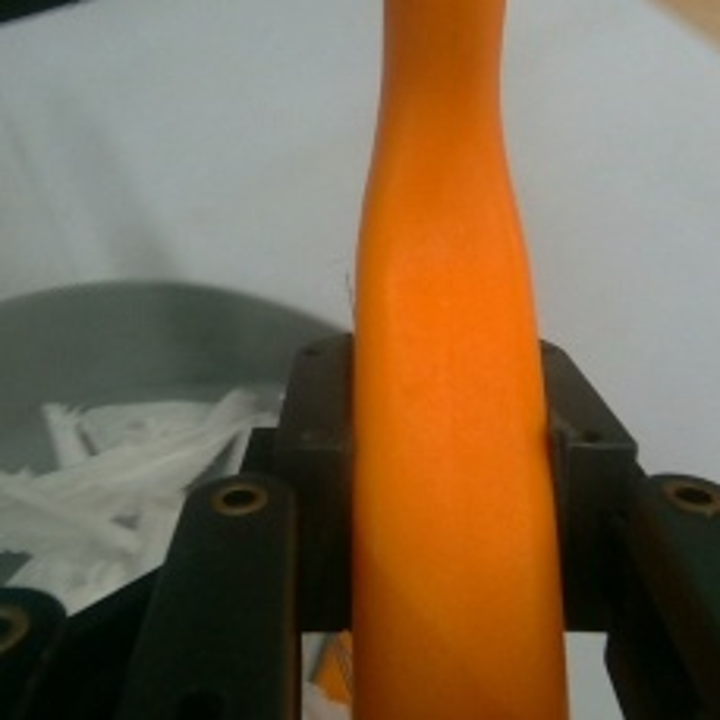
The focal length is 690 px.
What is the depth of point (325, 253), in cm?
24.6
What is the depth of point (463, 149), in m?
0.092
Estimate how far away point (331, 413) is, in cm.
8.4
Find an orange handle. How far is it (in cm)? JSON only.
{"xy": [460, 617], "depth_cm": 7.0}
